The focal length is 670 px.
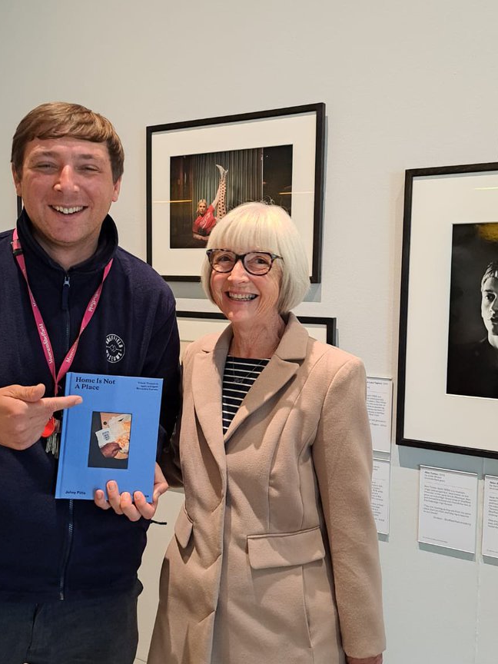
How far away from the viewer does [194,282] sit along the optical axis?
2526mm

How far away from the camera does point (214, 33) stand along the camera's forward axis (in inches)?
94.4

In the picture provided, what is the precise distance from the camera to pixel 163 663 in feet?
4.88

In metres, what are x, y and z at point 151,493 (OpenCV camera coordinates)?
(-0.21, 0.34, 1.42)

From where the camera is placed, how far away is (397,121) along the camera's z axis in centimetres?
208

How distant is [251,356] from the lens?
1536mm

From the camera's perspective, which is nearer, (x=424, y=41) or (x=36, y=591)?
(x=36, y=591)

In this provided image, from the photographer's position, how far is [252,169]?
92.3 inches

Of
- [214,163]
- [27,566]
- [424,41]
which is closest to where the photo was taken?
[27,566]

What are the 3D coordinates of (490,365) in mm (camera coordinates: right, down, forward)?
(703, 97, 1976)

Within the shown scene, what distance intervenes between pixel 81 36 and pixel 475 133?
1661 mm

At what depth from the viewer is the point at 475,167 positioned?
195cm

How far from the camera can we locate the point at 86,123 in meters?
1.34

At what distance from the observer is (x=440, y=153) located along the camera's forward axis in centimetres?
202

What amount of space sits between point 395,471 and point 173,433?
85cm

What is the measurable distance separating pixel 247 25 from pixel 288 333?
1.37 m

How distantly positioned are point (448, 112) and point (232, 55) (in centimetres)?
82

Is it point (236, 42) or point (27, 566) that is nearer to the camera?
point (27, 566)

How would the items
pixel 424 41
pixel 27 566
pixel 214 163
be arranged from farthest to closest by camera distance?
pixel 214 163
pixel 424 41
pixel 27 566

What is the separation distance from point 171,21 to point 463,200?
131cm

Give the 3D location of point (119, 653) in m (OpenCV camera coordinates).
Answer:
(-0.30, 0.73, 1.51)

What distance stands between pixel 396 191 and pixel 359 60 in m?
0.44

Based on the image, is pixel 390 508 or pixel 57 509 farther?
pixel 390 508
